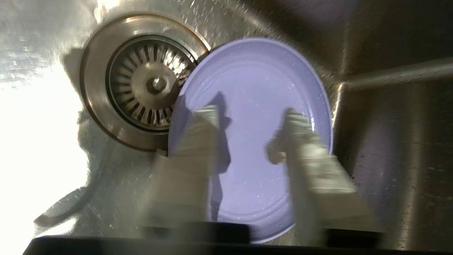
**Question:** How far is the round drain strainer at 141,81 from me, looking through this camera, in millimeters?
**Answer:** 193 millimeters.

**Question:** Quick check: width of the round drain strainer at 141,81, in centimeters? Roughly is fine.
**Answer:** 6 centimeters.

